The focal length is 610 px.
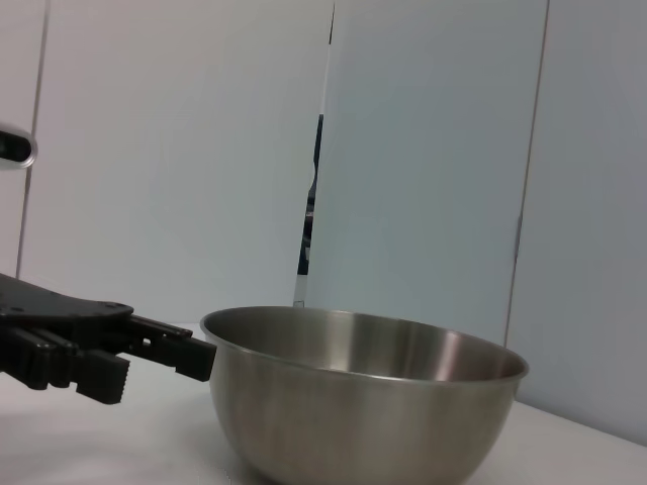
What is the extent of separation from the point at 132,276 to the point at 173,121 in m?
0.213

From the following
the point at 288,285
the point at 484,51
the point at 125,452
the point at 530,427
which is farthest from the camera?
the point at 288,285

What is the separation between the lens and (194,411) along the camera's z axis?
19.74 inches

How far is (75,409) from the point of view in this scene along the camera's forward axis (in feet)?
1.539

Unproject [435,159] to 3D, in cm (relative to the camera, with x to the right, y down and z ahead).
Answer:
(13.8, -11.2, 80.4)

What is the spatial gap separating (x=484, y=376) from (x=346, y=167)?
0.550 metres

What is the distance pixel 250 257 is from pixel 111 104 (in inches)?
11.59

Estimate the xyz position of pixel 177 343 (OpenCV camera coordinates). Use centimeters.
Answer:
(-8.6, 5.6, 34.6)

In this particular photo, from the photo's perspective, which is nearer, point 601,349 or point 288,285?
point 601,349

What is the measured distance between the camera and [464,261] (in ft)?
2.494

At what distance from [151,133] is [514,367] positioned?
57.3cm

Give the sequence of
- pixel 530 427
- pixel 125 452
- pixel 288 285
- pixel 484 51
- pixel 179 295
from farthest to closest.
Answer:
1. pixel 288 285
2. pixel 179 295
3. pixel 484 51
4. pixel 530 427
5. pixel 125 452

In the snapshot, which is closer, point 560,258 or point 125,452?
point 125,452

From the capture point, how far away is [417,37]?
840 mm

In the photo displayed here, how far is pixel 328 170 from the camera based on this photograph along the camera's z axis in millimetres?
982

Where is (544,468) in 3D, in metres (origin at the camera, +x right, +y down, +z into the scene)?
(0.167, 0.175, 0.482)

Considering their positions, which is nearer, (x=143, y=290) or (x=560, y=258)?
(x=560, y=258)

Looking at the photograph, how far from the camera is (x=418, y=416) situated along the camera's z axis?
32.3 cm

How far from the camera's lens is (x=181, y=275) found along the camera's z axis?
857 millimetres

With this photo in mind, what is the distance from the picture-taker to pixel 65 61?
0.723 meters

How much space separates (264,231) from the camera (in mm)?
941

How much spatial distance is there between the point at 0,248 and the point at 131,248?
6.05 inches

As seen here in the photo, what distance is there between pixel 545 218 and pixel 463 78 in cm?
21.7
